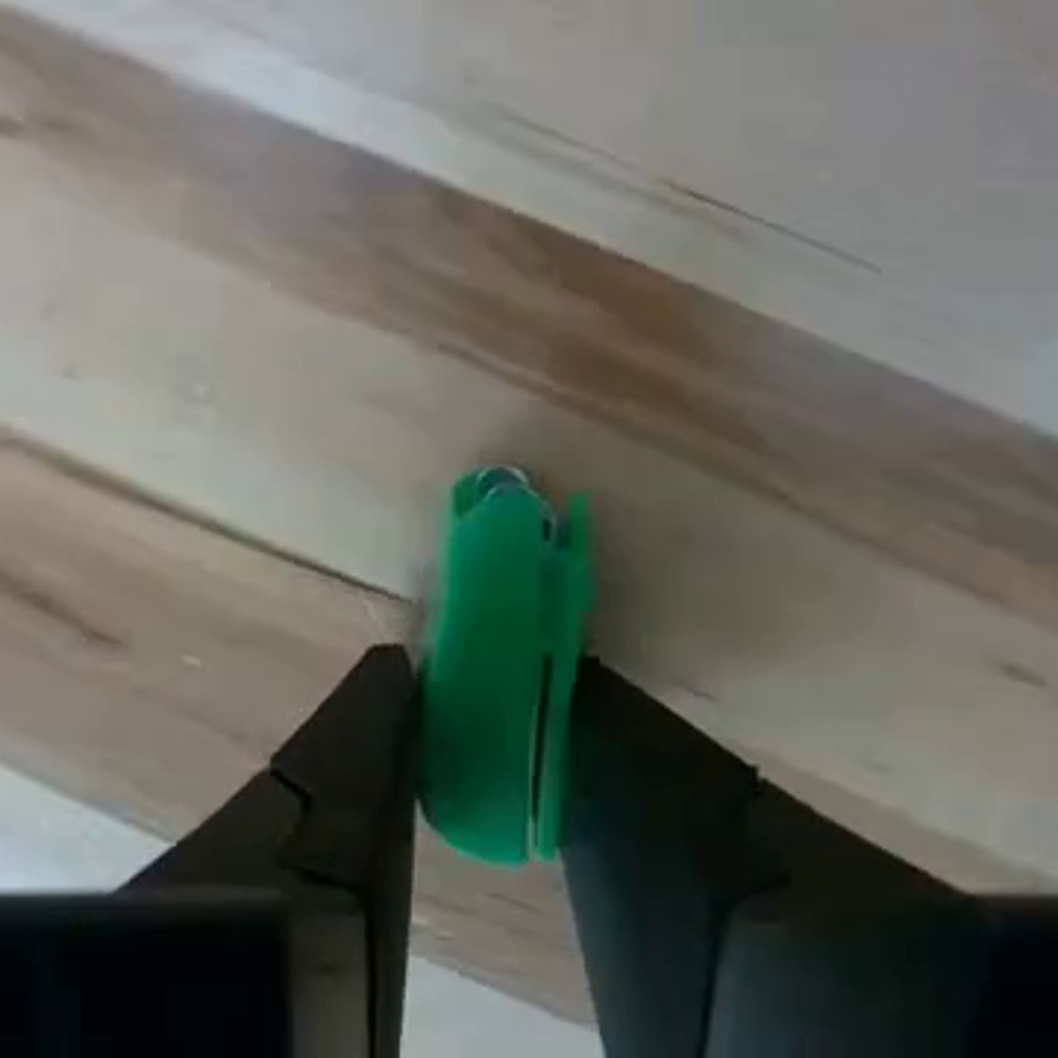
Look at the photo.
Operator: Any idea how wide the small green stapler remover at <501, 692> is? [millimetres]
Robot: 14 millimetres.
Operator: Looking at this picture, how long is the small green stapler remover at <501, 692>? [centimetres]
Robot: 3.7 centimetres.
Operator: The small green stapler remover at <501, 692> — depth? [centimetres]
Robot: 8.9 centimetres.
